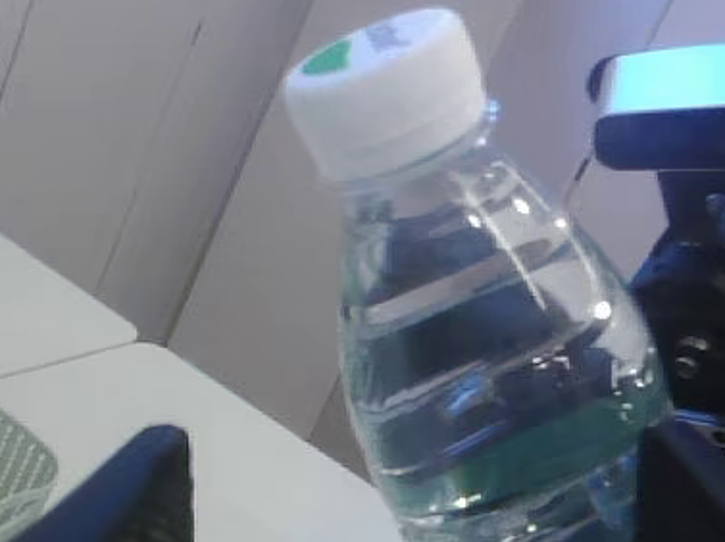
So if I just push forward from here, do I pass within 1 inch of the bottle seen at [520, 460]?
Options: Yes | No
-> Yes
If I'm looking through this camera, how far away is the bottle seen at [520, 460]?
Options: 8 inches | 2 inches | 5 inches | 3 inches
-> 5 inches
